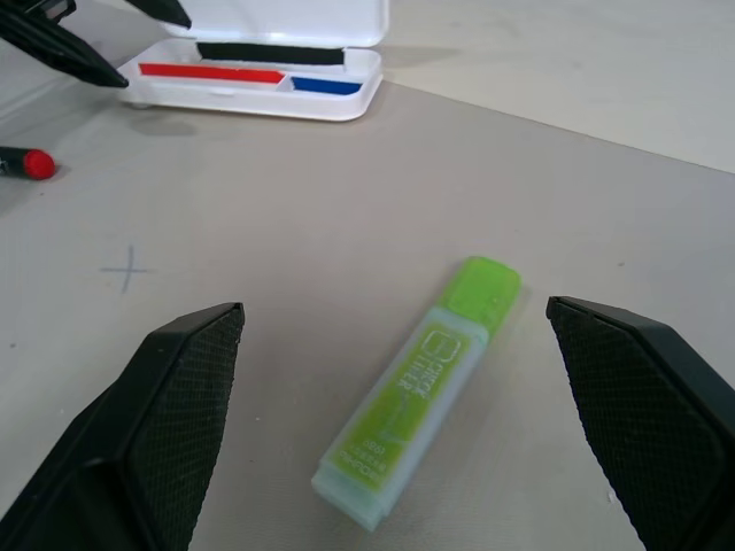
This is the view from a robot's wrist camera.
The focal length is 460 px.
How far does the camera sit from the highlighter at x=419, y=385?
I'd estimate 15.4 centimeters.

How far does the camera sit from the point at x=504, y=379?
I'd estimate 17.1 centimeters.

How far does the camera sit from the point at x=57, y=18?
I'd estimate 29.6 centimeters.

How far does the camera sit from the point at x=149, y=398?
I'd estimate 6.1 centimeters.

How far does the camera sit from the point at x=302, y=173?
I'd estimate 27.1 centimeters.

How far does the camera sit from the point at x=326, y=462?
I'd estimate 13.8 centimeters.

